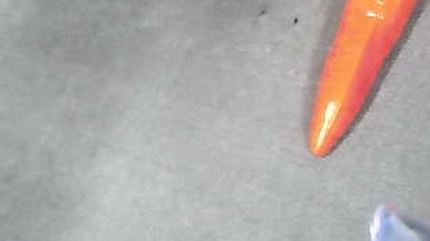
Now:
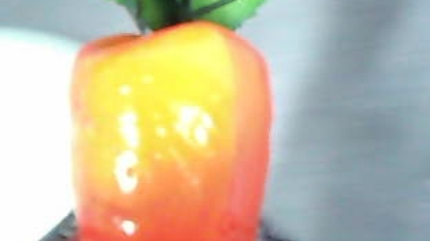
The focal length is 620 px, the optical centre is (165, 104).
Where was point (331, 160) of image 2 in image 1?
out of view
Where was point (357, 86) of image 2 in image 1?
out of view
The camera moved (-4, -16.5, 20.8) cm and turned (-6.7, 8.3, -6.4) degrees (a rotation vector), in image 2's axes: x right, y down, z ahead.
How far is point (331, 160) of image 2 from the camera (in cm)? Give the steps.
Match in image 1: out of view, so can't triangulate
Estimated depth ≈ 23.1 cm
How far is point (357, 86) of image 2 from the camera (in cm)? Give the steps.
Match in image 1: out of view, so can't triangulate
Estimated depth ≈ 23.9 cm
